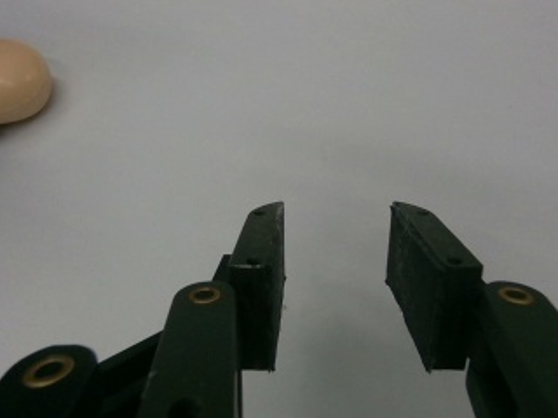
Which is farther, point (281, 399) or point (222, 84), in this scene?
point (222, 84)

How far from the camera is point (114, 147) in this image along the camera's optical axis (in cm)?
18.1

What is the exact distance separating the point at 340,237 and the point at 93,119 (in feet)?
0.445

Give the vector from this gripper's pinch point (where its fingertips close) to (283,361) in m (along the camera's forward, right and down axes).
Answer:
(0.011, -0.015, 0.043)

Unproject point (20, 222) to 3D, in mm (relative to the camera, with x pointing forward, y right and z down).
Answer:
(160, -104, 5)

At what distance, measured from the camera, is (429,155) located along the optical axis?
165 mm

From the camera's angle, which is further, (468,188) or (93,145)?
(93,145)

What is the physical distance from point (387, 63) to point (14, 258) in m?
0.195

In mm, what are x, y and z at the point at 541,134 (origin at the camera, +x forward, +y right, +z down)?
(168, 123, -35)

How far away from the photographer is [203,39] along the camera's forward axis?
0.742 feet

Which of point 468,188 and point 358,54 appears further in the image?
point 358,54

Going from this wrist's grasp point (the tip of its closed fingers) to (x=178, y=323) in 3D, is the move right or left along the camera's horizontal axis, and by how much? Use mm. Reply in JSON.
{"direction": "left", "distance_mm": 33}

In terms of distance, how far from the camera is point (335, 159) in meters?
0.168

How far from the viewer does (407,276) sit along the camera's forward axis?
8.5 cm

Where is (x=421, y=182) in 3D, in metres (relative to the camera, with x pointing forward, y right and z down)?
(0.158, 0.061, -0.012)

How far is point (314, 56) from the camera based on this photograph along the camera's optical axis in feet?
0.690

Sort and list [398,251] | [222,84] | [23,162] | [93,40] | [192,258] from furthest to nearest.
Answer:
[93,40]
[222,84]
[23,162]
[192,258]
[398,251]

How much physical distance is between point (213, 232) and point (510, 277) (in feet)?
0.368

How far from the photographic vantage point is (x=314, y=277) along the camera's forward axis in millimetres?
137

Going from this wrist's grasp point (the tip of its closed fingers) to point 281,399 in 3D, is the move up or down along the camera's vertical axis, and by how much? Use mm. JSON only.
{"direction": "down", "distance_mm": 52}

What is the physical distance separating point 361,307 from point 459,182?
0.072m

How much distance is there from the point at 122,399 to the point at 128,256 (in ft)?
0.307

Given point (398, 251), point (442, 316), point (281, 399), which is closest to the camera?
point (442, 316)

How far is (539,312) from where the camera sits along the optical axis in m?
0.060

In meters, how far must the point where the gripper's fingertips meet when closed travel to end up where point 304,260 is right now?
0.033

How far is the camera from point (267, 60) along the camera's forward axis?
0.694 feet

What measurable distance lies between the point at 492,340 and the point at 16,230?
0.171 metres
